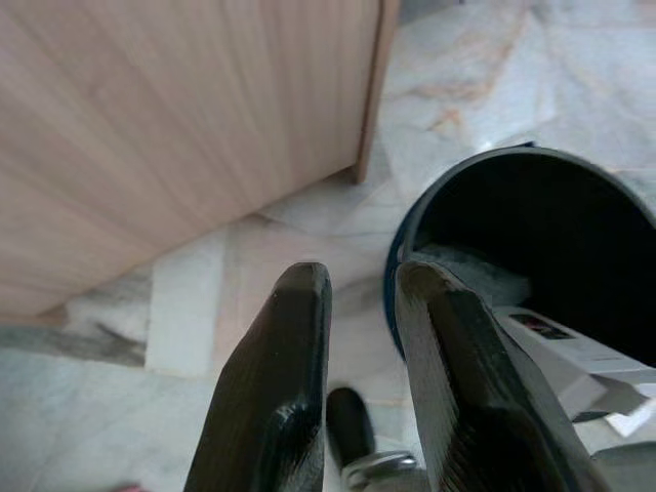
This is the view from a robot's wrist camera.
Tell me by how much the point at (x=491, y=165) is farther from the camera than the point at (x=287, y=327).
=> 41.8 cm.
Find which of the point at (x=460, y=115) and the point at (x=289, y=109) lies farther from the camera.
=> The point at (x=460, y=115).
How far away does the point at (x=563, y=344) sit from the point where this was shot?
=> 46.0 cm.
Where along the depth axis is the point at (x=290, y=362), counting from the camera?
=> 6.1 cm.
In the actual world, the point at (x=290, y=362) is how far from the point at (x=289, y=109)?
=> 42.3 cm.
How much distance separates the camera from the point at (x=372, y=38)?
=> 40.7 cm.
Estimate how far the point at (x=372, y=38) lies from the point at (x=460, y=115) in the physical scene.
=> 46.5 cm.
